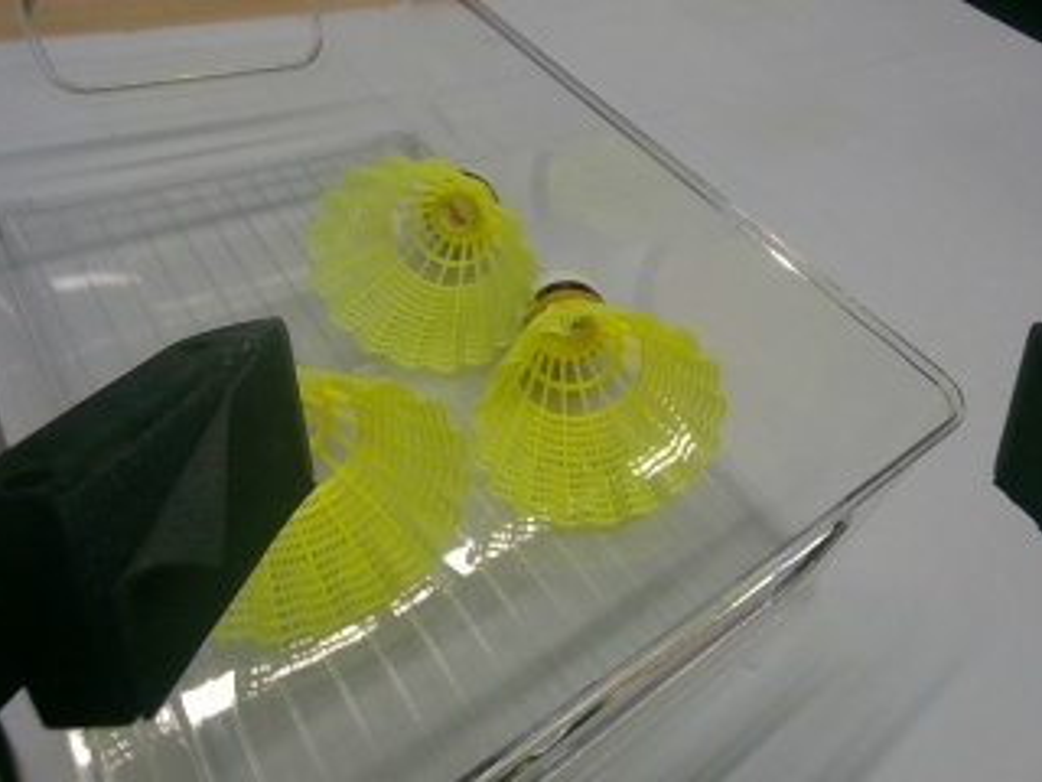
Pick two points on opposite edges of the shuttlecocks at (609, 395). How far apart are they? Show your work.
Physical span ≈ 6.4 cm
Edge pixels: (555, 527), (644, 314)
Apparent span = √((644 − 555)² + (527 − 314)²) = 231 px
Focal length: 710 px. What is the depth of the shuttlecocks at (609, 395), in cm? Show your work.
Depth = focal length × physical span ÷ apparent span = 710 × 6.4 ÷ 231 = 19.7 cm
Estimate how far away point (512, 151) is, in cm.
32.1
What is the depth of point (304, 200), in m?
0.272
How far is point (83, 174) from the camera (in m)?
0.259
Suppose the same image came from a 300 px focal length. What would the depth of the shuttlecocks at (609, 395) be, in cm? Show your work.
Depth = focal length × physical span ÷ apparent span = 300 × 6.4 ÷ 231 = 8.3 cm
